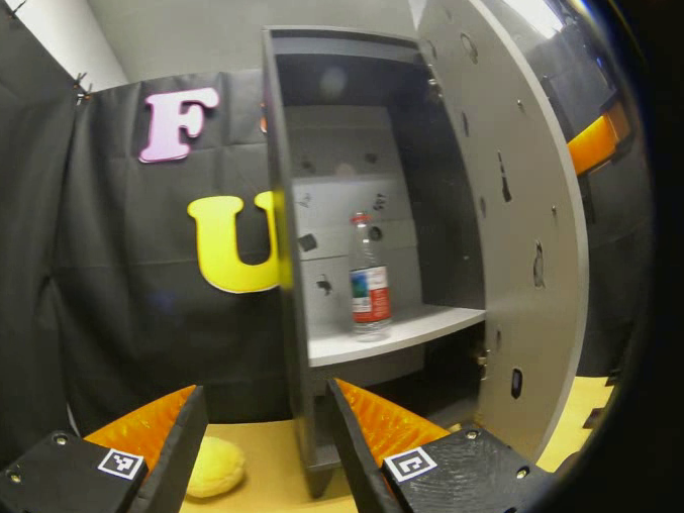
Operator: What's the additional depth of the spot at pixel (112, 18) compared with the spot at pixel (518, 258)? Reply in plain English.
Robot: Roughly 33.0 in.
Operator: which one closer to camera, the spot at pixel (441, 402) or the spot at pixel (79, 132)? Reply in plain English.
Robot: The spot at pixel (441, 402) is in front.
Operator: How far away does the spot at pixel (225, 94) sit from the point where this was shot? Reply in plain English.
Robot: Estimated at 37.2 in.
Operator: how far away is the spot at pixel (494, 167) from the camera in this shot
Reply in plain English.
Robot: 20.7 in or so.
